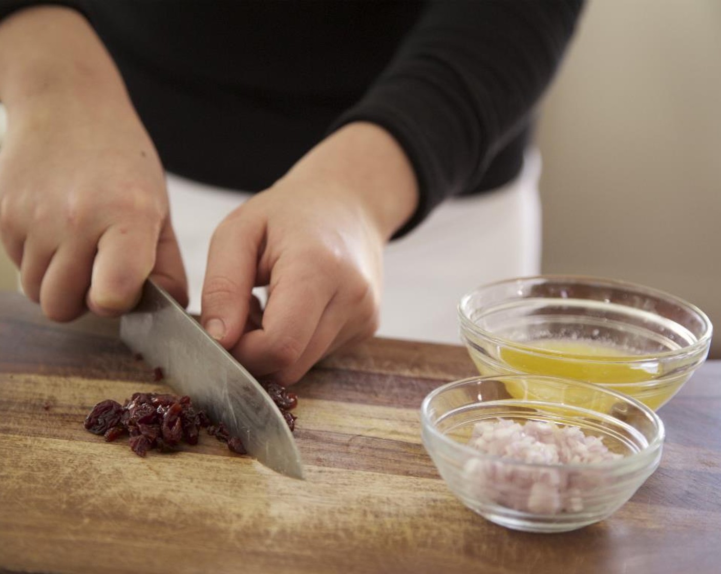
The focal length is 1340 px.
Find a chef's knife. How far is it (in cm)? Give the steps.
Pixel: (210, 378)
Opposite edges: (138, 305), (302, 471)
Size in pixels = √((302 − 138)² + (471 − 305)²) = 233 px
Physical size ≈ 10.5 cm
Distance from the camera = focal length × physical size / size in pixels = 1340 × 10.5 / 233 = 60.4 cm
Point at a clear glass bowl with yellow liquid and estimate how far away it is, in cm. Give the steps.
Pixel: (586, 334)
Opposite edges: (460, 317), (706, 349)
Size in pixels = √((706 − 460)² + (349 − 317)²) = 248 px
Physical size ≈ 12.3 cm
Distance from the camera = focal length × physical size / size in pixels = 1340 × 12.3 / 248 = 66.5 cm
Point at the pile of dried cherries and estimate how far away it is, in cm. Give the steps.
Pixel: (170, 420)
Opposite edges: (85, 426), (293, 414)
Size in pixels = √((293 − 85)² + (426 − 414)²) = 208 px
Physical size ≈ 9.1 cm
Distance from the camera = focal length × physical size / size in pixels = 1340 × 9.1 / 208 = 58.6 cm
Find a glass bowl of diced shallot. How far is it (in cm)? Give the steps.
Pixel: (540, 448)
Opposite edges: (423, 435), (659, 461)
Size in pixels = √((659 − 423)² + (461 − 435)²) = 237 px
Physical size ≈ 9.4 cm
Distance from the camera = focal length × physical size / size in pixels = 1340 × 9.4 / 237 = 53.1 cm
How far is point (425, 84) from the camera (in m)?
0.73
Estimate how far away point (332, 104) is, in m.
0.85
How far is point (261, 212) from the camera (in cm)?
65.3
